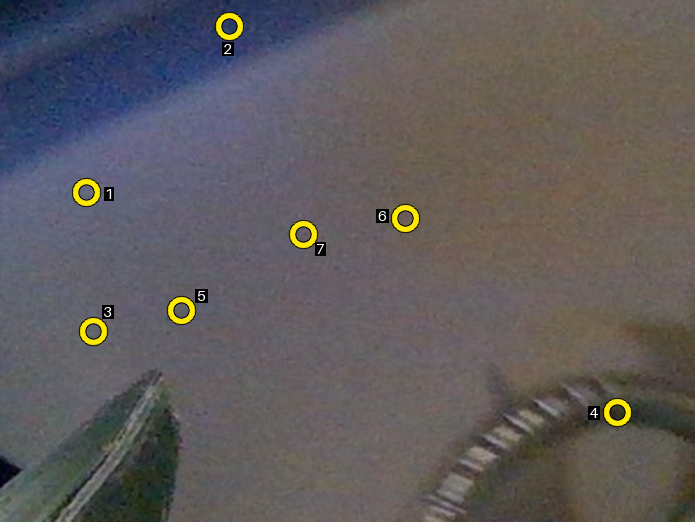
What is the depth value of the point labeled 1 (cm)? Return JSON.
{"value_cm": 21.3}
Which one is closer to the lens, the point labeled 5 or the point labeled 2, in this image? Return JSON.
{"value": "point labeled 2"}
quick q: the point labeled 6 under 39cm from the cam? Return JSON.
{"value": true}
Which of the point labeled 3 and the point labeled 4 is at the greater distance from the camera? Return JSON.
{"value": "point labeled 3"}
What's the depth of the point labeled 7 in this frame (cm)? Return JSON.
{"value_cm": 21.8}
